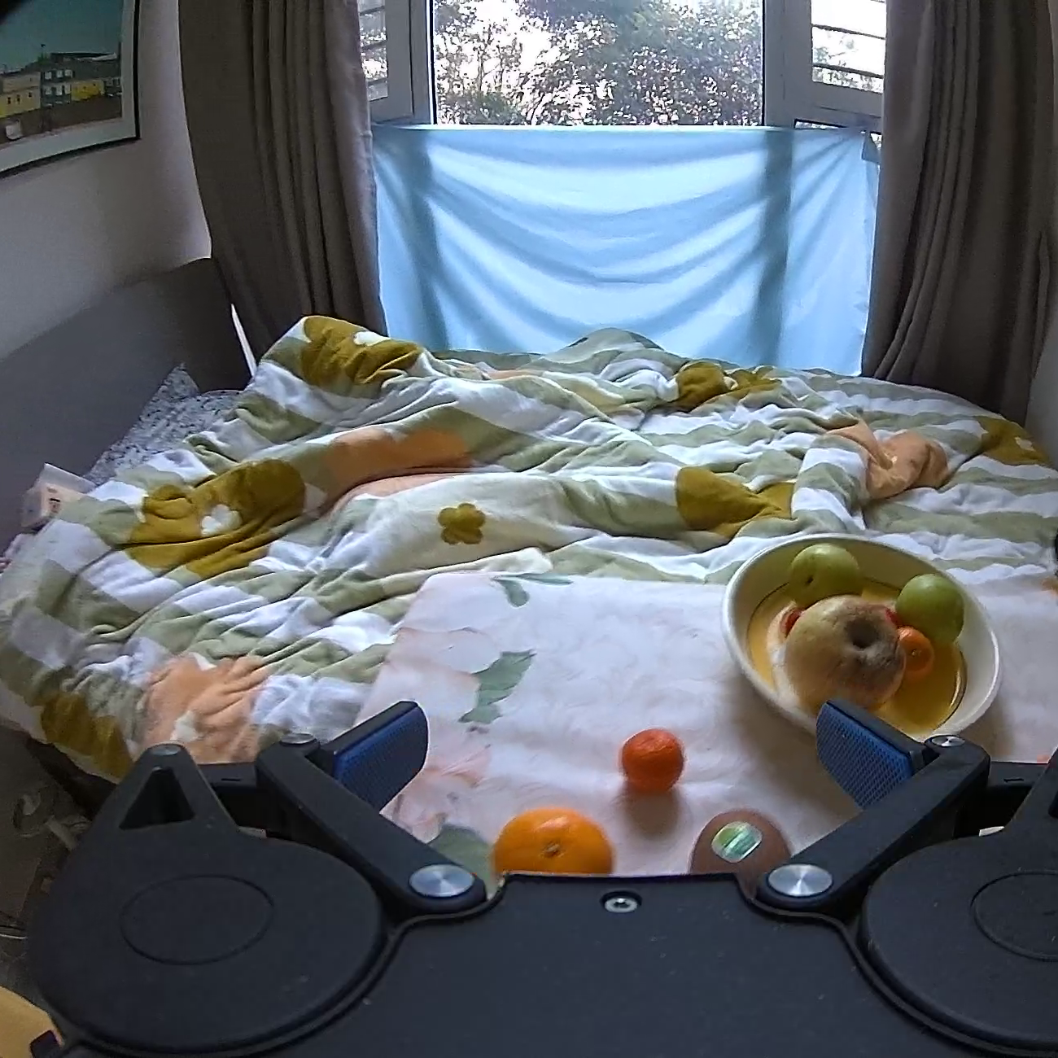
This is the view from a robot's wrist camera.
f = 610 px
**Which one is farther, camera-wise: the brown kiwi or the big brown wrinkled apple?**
The big brown wrinkled apple

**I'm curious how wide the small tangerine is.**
Approx. 3.6 cm

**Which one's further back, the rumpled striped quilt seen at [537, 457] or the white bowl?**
The rumpled striped quilt

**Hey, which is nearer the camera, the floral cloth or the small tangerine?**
The small tangerine

